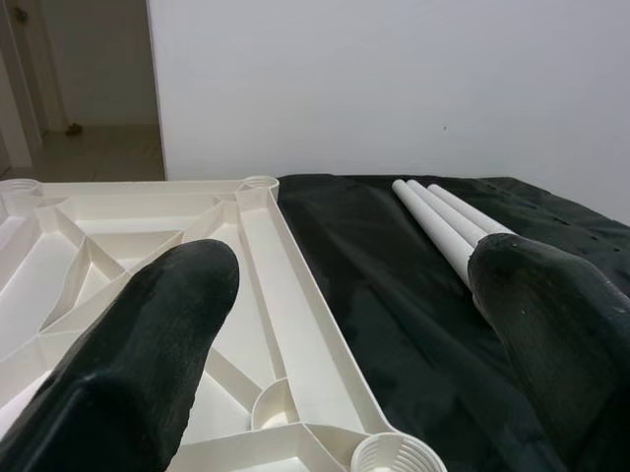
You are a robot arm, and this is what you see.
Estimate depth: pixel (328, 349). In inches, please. 12.1 in
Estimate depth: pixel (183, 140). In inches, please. 22.5 in
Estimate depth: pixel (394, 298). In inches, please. 14.9 in
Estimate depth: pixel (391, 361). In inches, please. 12.1 in
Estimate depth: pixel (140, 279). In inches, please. 2.9 in
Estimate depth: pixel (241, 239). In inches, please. 18.5 in
